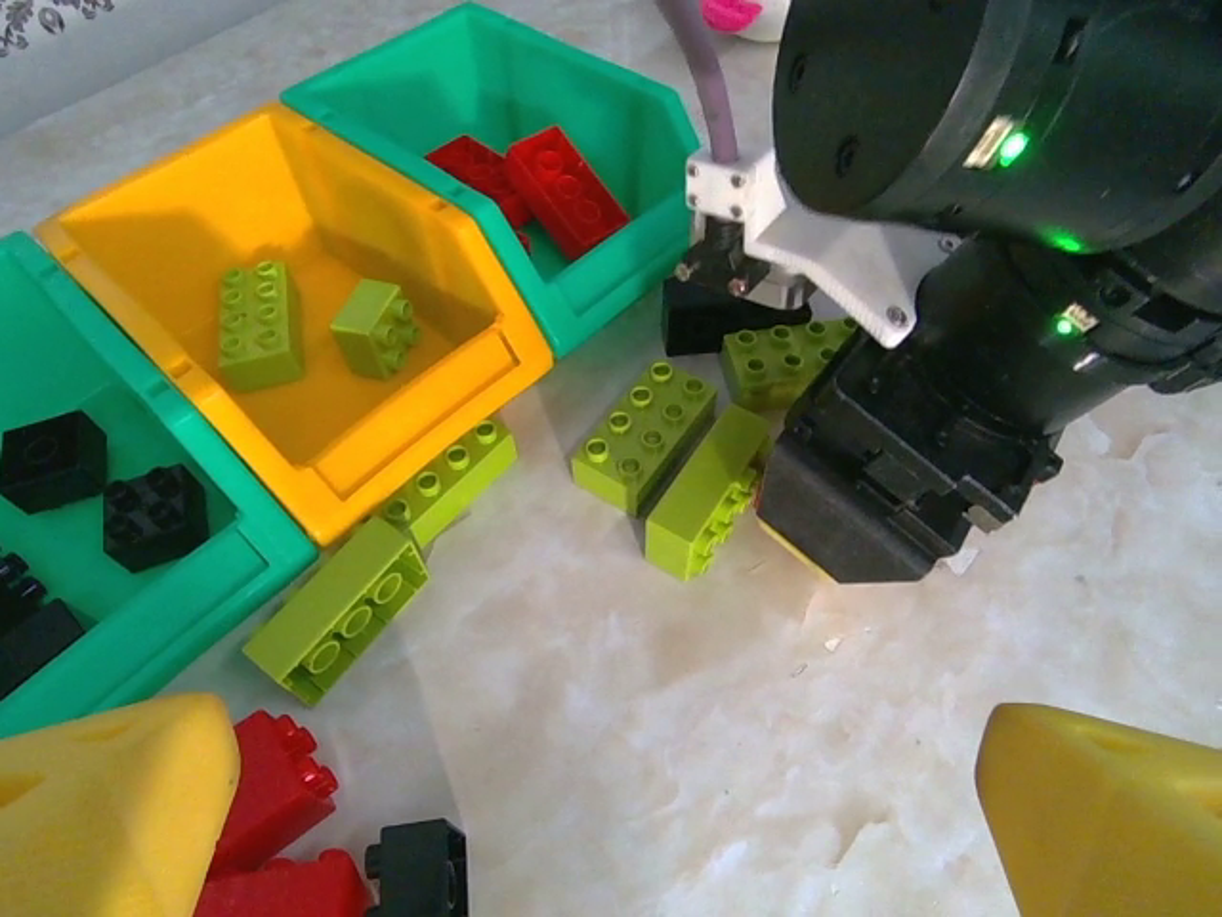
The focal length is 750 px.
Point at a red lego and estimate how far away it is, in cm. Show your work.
Pixel: (562, 190)
Endpoints: (534, 210), (591, 169)
Size in pixels = √((591 − 534)² + (210 − 169)²) = 70 px
Physical size ≈ 3.7 cm
Depth = focal length × physical size ÷ size in pixels = 750 × 3.7 ÷ 70 = 39.6 cm
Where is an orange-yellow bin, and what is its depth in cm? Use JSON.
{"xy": [270, 186], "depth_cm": 35.9}
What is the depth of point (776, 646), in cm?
27.4
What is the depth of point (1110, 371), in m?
0.18
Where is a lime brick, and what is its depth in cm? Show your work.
Pixel: (663, 411)
Endpoints: (598, 495), (689, 374)
Size in pixels = √((689 − 598)² + (495 − 374)²) = 151 px
Physical size ≈ 6.4 cm
Depth = focal length × physical size ÷ size in pixels = 750 × 6.4 ÷ 151 = 31.8 cm
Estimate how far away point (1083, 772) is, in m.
0.07
